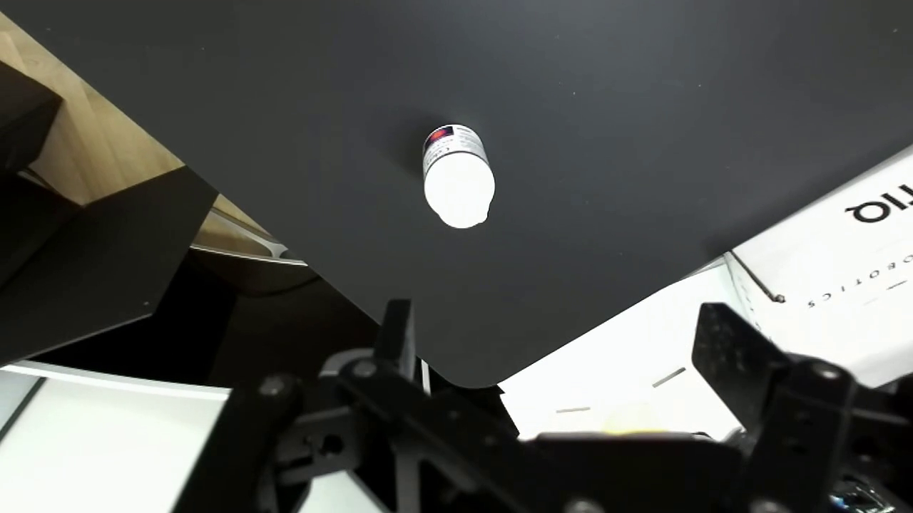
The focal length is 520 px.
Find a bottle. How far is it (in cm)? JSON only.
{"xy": [458, 179], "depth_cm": 40.0}
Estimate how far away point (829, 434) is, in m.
0.088
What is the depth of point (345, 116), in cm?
44.7
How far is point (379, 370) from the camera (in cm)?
11.4
